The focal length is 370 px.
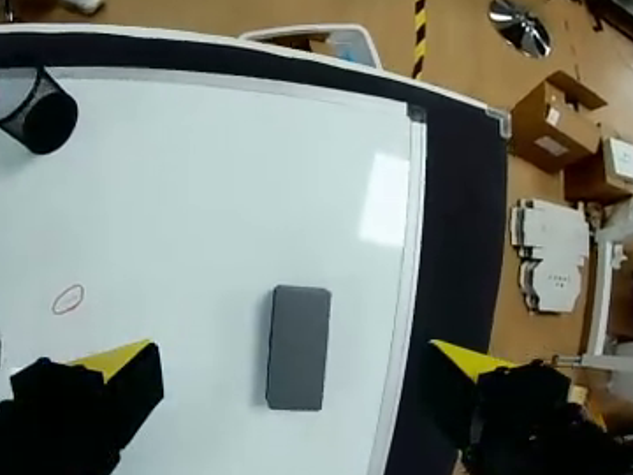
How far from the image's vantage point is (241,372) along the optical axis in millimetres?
329

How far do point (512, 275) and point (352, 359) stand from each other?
1.11m

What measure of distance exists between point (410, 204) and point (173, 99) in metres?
0.28

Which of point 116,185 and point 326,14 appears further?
point 326,14

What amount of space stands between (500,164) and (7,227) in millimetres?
585

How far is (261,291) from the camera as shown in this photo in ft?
1.13

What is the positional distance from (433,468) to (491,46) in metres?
1.66

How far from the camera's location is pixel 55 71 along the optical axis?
13.90 inches

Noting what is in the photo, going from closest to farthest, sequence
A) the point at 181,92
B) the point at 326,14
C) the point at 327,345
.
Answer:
1. the point at 327,345
2. the point at 181,92
3. the point at 326,14

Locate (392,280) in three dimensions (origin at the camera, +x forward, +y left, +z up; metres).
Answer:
(0.360, -0.076, -0.043)

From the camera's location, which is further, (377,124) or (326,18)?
(326,18)

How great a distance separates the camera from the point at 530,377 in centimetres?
7.3

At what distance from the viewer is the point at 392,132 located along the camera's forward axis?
386 mm

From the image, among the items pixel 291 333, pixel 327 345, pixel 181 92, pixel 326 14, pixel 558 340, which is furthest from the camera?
pixel 326 14

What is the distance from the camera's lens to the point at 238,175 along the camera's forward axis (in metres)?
0.36

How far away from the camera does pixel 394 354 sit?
348mm

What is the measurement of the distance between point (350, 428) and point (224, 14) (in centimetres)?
149.7

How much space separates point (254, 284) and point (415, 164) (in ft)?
0.68

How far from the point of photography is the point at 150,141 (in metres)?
0.35

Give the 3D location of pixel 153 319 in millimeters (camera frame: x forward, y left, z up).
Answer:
(327, 155, -81)

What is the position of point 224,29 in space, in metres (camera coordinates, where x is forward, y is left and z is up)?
(1.266, 0.353, 0.822)

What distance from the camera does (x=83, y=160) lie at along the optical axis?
0.34 meters

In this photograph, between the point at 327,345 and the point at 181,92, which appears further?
the point at 181,92
